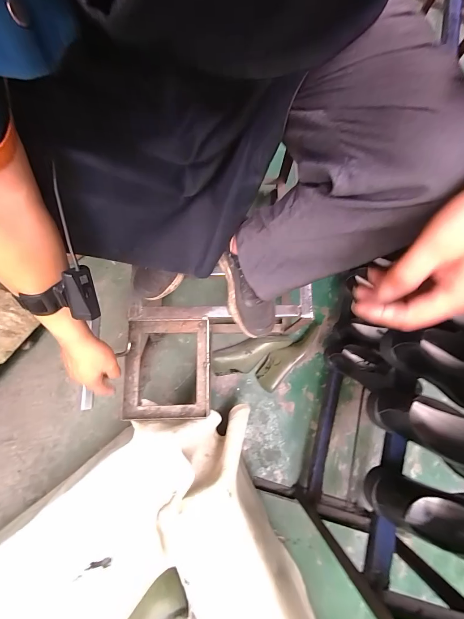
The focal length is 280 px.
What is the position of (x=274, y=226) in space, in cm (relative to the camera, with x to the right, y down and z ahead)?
(6.8, -13.2, 45.0)

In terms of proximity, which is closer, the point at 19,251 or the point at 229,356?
the point at 19,251

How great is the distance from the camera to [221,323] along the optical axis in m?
0.89

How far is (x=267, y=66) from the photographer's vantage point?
1.018 ft

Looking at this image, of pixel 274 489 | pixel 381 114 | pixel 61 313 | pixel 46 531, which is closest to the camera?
pixel 381 114

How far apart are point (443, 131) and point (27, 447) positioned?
1132 millimetres

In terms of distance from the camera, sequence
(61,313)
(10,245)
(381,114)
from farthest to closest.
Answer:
1. (61,313)
2. (10,245)
3. (381,114)

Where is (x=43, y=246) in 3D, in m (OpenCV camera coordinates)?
(-0.223, -0.075, 0.336)

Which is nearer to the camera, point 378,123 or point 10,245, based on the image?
point 378,123

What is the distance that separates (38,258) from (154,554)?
0.52 metres

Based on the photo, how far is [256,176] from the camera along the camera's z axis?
0.42 m

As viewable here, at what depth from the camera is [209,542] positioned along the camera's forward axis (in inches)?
19.71

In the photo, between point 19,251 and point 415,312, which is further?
point 19,251

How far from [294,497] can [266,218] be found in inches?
31.18

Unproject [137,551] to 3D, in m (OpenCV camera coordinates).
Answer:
(-0.162, 0.414, 0.483)

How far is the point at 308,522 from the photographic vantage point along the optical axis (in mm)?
815

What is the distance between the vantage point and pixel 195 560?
49.3cm

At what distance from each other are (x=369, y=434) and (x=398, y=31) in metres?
0.95

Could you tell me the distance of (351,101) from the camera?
0.948 ft

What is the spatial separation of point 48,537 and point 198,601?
281 millimetres

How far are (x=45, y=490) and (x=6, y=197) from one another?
2.845 feet

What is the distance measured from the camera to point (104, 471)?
542 millimetres

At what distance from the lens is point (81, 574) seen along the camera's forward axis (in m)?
0.47
